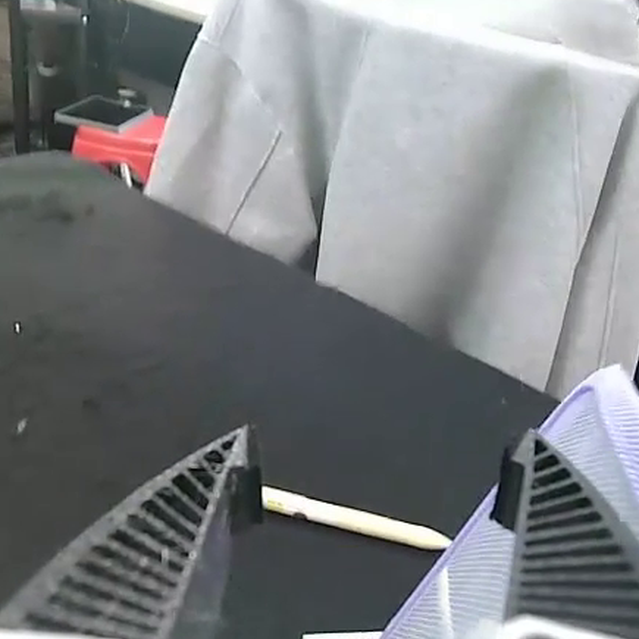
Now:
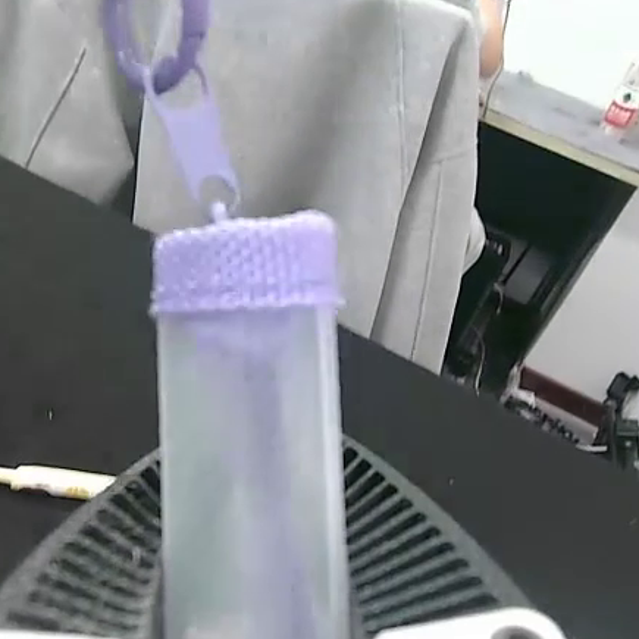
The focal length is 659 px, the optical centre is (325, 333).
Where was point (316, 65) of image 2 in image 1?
[489, 132]
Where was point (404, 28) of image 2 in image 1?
[578, 92]
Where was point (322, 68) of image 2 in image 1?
[495, 134]
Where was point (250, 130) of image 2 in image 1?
[424, 195]
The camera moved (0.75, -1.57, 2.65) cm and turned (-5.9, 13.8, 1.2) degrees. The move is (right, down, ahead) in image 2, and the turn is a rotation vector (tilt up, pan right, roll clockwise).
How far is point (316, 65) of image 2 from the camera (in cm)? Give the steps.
Match in image 1: (489, 132)
Lens distortion: small
Corrected for the turn = (489, 132) rotated by (5.9, -13.8, -1.2) degrees = (325, 60)
Parallax in x = 325 - 316 = 9 px, too small to triangulate
Depth ≈ 58.7 cm
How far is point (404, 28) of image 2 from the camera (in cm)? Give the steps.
Match in image 1: (578, 92)
Lens distortion: small
Corrected for the turn = (578, 92) rotated by (5.9, -13.8, -1.2) degrees = (409, 25)
Parallax in x = 409 - 404 = 5 px, too small to triangulate
Depth ≈ 56.5 cm
